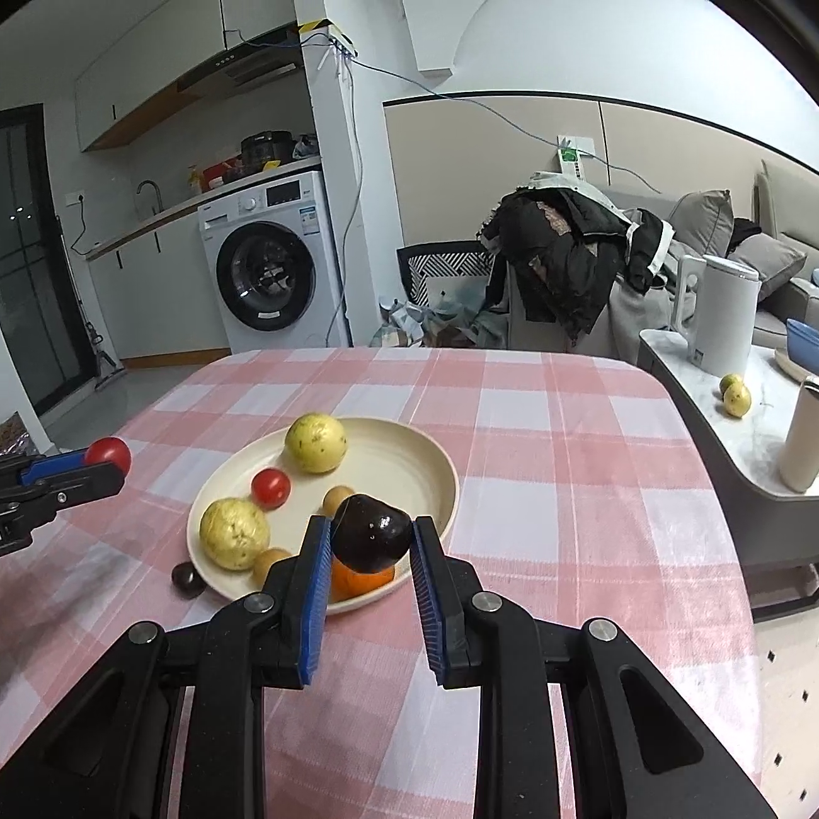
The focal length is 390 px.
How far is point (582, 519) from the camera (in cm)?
22.8
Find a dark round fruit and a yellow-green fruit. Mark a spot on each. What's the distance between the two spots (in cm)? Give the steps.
Dark round fruit: at (370, 533), depth: about 10.9 cm
Yellow-green fruit: at (234, 524), depth: about 21.7 cm
Difference across the image: about 8.6 cm
Depth difference = 21.7 - 10.9 = 10.8 cm
Distance = sqrt(difference across the image^2 + depth difference^2) = sqrt(8.6^2 + 10.8^2) = 13.8 cm
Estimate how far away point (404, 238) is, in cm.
179.9
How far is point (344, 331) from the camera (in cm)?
180.3
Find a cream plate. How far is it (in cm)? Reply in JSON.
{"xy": [391, 462], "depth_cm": 30.9}
